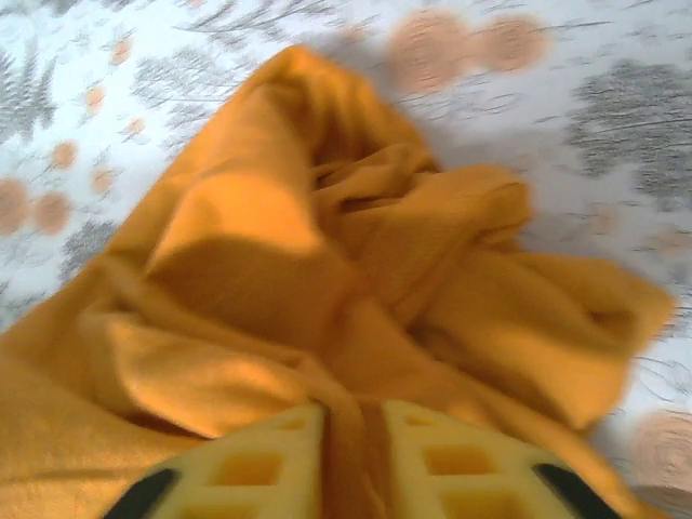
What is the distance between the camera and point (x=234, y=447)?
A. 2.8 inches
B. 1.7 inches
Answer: A. 2.8 inches
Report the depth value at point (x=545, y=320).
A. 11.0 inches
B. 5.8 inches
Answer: B. 5.8 inches
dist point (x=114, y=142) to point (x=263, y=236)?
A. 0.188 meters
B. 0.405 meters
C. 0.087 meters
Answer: A. 0.188 meters
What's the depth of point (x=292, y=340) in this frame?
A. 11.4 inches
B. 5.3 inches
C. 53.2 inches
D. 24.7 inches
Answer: B. 5.3 inches
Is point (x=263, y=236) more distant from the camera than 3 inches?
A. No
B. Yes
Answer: B. Yes
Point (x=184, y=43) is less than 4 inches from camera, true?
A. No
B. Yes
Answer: A. No
